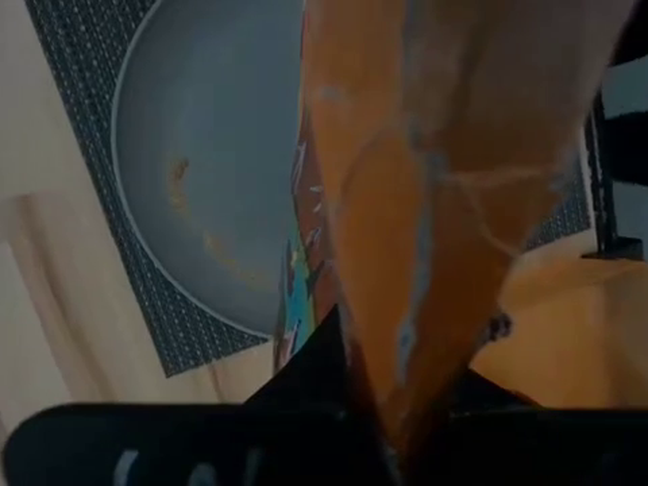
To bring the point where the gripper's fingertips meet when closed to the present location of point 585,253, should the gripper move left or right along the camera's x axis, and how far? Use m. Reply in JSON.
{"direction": "right", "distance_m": 0.217}

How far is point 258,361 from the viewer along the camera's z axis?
32.4cm

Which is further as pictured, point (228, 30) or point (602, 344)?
point (602, 344)

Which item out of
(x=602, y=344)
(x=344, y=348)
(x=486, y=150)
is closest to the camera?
(x=486, y=150)

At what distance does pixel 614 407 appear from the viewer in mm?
388

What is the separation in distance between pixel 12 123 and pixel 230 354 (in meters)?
0.20

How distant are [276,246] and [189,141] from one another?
9.2 cm

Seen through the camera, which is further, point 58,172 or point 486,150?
point 58,172

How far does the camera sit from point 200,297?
294mm

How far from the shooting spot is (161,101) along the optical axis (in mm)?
279

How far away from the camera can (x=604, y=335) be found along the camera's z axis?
0.37 meters

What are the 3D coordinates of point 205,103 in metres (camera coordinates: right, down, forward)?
(-0.078, -0.092, 0.288)

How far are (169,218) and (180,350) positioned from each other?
9.5cm

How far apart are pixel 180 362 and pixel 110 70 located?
0.20 m

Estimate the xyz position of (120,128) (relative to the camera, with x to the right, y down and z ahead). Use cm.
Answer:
(-12.4, -7.0, 26.6)

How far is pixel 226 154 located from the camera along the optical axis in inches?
11.65

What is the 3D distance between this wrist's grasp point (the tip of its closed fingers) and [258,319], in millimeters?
209

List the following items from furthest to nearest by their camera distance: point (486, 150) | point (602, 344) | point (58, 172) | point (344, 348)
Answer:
1. point (602, 344)
2. point (58, 172)
3. point (344, 348)
4. point (486, 150)

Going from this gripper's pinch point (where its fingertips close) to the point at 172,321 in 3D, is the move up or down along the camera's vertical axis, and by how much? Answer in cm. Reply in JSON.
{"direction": "down", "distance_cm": 3.5}

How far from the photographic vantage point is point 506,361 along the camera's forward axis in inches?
14.44

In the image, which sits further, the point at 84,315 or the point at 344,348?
the point at 84,315

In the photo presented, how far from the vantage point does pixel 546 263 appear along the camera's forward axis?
0.37 m

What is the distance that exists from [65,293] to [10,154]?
0.305 feet

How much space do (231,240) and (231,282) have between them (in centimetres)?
2.9

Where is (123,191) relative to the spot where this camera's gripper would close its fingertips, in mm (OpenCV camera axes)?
(-135, -53, 163)

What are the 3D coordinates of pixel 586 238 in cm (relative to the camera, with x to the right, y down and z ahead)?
(22.8, -0.4, 37.6)

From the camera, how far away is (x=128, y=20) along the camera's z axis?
0.27 meters
